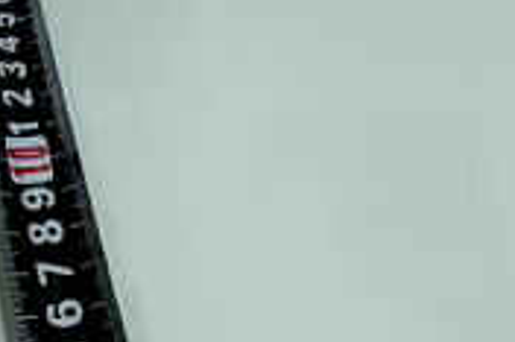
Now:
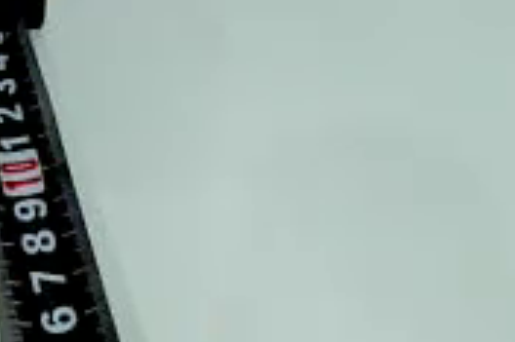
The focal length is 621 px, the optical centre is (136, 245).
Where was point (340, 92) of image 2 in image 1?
[324, 16]
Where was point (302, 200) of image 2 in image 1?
[283, 107]
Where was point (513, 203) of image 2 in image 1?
[489, 126]
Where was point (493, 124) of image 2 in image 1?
[471, 55]
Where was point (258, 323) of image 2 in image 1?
[237, 215]
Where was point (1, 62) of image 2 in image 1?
out of view
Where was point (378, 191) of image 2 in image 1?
[357, 104]
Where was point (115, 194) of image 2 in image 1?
[105, 95]
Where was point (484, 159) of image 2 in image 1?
[461, 84]
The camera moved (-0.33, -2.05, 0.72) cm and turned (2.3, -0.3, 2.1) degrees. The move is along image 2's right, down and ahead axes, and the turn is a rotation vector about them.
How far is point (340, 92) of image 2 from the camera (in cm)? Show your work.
In image 1: (324, 16)
Lens distortion: too large to triangulate
Estimated depth ~ 16.8 cm
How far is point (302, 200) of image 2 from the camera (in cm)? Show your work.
In image 1: (283, 107)
Lens distortion: too large to triangulate
Estimated depth ~ 15.5 cm
